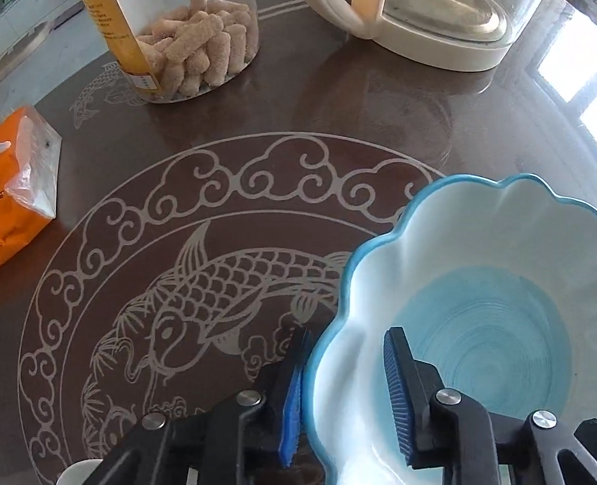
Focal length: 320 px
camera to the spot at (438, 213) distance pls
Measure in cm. Around 11.6 cm.
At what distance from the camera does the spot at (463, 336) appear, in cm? Around 13.2 cm.
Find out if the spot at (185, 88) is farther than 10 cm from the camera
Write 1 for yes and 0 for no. 1
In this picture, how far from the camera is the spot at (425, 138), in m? Around 0.180 m.
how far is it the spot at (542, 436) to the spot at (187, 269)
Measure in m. Around 0.166 m.
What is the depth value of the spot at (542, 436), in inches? Around 1.9 in.
